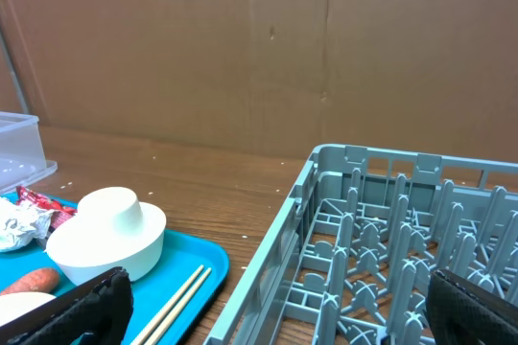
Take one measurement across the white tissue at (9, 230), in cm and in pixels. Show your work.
Actual span ≈ 5.5 cm
Endpoints: (7, 250), (14, 204)
Span in the image = √((14 − 7)² + (250 − 204)²) = 47 px
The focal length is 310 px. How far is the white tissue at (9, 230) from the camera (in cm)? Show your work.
Distance from the camera = focal length × actual span / span in the image = 310 × 5.5 / 47 = 36.3 cm
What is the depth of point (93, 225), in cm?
31.8
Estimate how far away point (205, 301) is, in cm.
29.9
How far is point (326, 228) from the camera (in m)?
0.42
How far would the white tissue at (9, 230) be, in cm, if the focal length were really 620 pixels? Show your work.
Distance from the camera = focal length × actual span / span in the image = 620 × 5.5 / 47 = 72.6 cm
